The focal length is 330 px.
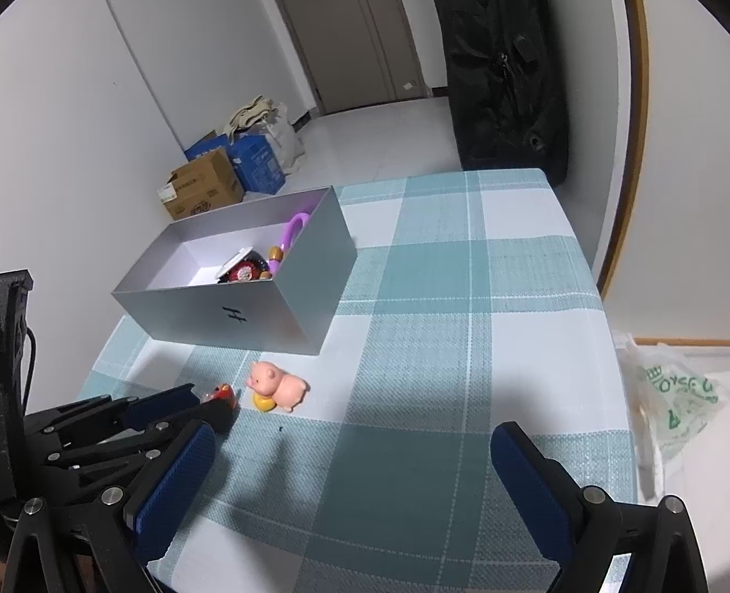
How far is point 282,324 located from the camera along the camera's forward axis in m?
0.18

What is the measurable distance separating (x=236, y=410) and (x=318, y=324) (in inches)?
2.93

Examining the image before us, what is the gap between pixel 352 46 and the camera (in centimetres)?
188.2

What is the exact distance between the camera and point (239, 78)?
1510 millimetres

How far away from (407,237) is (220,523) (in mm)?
236

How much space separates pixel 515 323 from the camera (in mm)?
174

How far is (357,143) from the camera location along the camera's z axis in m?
1.65

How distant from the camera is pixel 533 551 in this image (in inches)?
3.60

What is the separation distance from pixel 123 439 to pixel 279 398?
8.7cm

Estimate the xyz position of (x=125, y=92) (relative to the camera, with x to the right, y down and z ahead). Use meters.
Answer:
(-0.902, -0.824, 0.842)

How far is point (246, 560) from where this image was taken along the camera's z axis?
4.53 inches

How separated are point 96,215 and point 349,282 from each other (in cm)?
110.8

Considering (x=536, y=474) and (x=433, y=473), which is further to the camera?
(x=433, y=473)

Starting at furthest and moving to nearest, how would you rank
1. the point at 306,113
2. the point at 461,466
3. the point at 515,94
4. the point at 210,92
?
the point at 306,113
the point at 210,92
the point at 515,94
the point at 461,466

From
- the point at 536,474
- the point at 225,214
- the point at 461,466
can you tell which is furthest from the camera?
the point at 225,214

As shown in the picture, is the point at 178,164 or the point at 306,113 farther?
the point at 306,113

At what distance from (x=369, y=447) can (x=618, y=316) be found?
45.3 centimetres

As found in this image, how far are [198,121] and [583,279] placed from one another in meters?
1.63

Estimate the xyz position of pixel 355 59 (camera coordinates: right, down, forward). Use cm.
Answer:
(-5.0, -173.2, 195.8)

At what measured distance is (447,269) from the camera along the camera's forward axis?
22.1 centimetres

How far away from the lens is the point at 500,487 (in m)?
0.12

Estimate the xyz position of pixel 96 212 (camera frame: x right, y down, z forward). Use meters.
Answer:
(-0.901, -0.313, 0.825)
